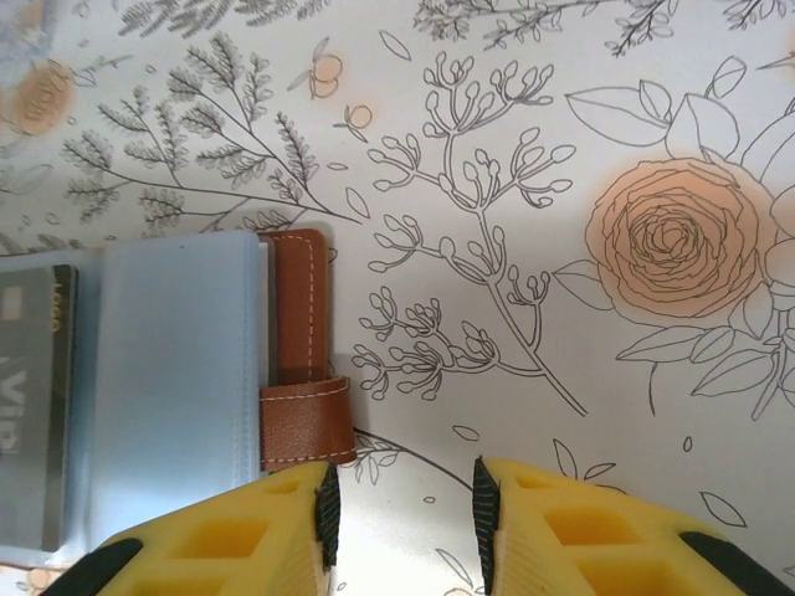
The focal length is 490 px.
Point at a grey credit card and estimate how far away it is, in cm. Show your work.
Position in the image: (37, 297)
Opposite edges: (38, 268), (38, 549)
Size in the image = 549 − 268 = 281 px
Real size ≈ 8.6 cm
Depth = focal length × real size / size in the image = 490 × 8.6 / 281 = 15.0 cm
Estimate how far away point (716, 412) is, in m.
0.107
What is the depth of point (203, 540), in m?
0.067
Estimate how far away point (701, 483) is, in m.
0.106
